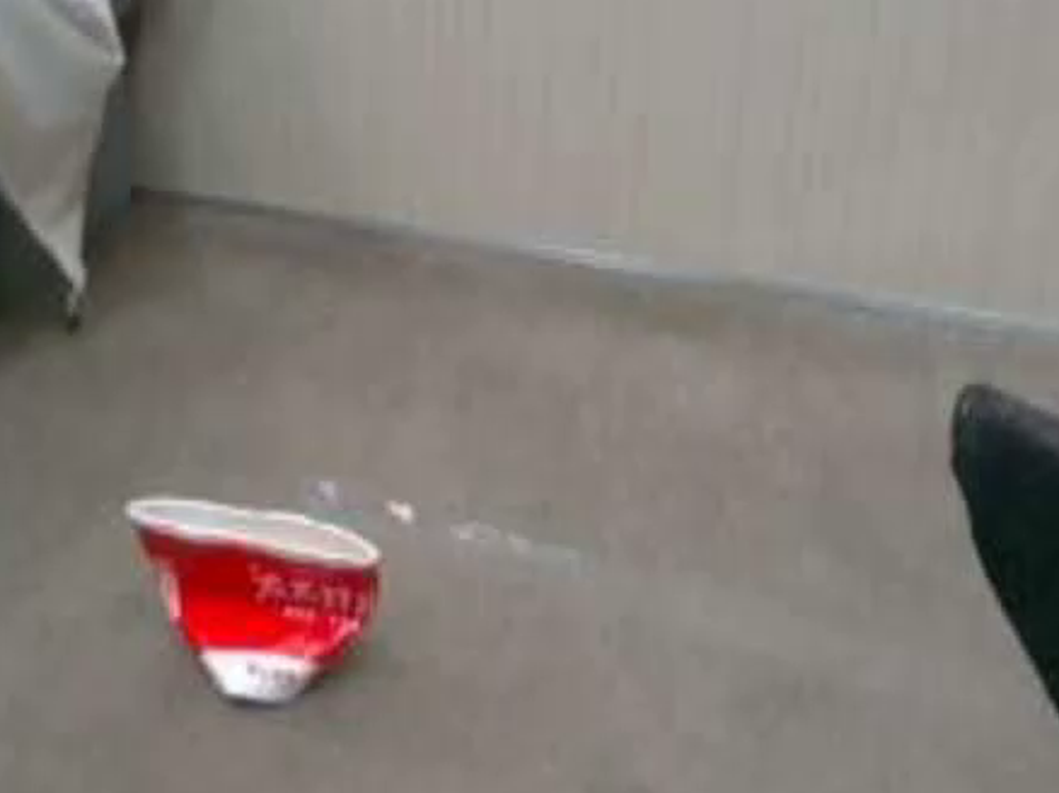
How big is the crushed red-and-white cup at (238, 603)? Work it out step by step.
Physical size ≈ 12.9 cm
Opposite edges: (159, 593), (368, 621)
Size in pixels = √((368 − 159)² + (621 − 593)²) = 211 px
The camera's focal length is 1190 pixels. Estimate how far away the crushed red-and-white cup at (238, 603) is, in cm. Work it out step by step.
Distance = focal length × physical size / size in pixels = 1190 × 12.9 / 211 = 72.8 cm
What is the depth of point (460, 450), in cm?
92.6
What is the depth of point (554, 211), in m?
1.19
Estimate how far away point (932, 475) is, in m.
0.89
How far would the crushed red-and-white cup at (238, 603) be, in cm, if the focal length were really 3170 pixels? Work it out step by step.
Distance = focal length × physical size / size in pixels = 3170 × 12.9 / 211 = 193.8 cm
